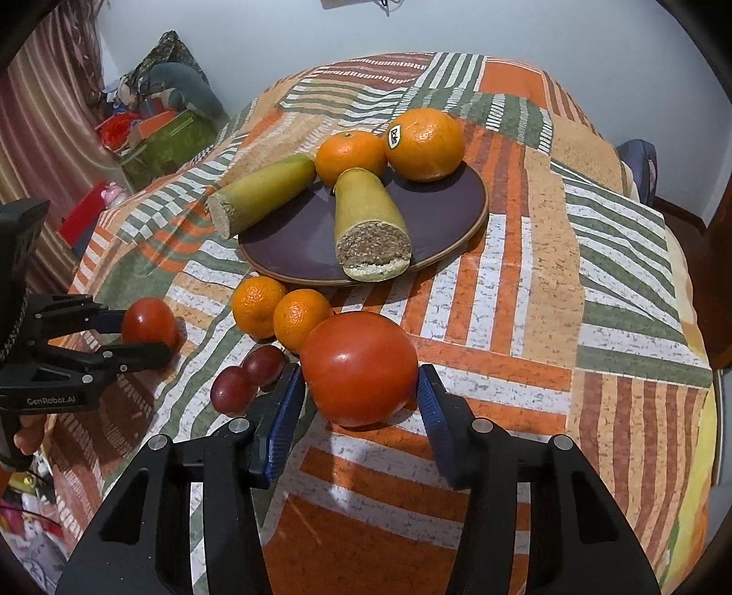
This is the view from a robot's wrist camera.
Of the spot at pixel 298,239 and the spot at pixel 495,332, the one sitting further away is the spot at pixel 298,239.
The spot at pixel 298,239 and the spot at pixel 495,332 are 6 inches apart.
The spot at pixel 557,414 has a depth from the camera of 4 inches.
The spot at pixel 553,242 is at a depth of 6 inches.
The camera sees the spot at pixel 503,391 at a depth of 5 inches.
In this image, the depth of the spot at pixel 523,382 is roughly 5 inches.
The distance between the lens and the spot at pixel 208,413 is 5 inches.
